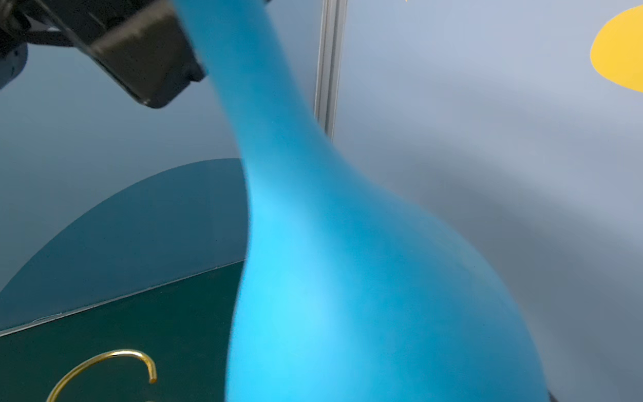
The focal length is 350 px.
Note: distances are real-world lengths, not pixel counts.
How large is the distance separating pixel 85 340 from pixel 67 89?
35.5cm

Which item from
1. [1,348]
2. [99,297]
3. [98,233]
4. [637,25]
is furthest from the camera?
[99,297]

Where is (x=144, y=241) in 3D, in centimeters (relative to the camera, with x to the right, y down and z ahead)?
(-32.5, 7.3, 74.4)

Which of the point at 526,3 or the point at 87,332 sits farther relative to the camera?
the point at 87,332

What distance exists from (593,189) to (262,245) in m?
0.42

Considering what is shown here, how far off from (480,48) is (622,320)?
0.36 m

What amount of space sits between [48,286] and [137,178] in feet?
0.74

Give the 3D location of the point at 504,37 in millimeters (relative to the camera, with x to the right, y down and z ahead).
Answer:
(231, -194, 403)

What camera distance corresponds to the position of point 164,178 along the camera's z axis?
2.317 ft

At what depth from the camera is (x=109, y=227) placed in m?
0.70

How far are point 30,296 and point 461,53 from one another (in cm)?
79.1

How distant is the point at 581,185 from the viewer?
35.2 centimetres

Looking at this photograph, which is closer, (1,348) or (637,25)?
(637,25)

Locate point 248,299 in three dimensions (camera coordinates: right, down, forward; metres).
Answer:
(-0.012, 0.017, 0.066)

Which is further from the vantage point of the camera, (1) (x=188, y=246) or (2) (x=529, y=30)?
(1) (x=188, y=246)

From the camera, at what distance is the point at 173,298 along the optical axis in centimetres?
69.9

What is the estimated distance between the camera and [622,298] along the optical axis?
0.33 metres

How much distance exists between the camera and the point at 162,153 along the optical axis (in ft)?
2.25

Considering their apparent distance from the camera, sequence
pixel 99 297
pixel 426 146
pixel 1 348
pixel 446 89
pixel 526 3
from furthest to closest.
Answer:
pixel 99 297 → pixel 1 348 → pixel 426 146 → pixel 446 89 → pixel 526 3

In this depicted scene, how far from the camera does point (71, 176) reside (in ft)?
2.10

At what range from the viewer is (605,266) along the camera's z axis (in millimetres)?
343

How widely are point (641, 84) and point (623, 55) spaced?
0.109 ft

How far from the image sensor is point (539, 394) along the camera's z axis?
0.06 metres
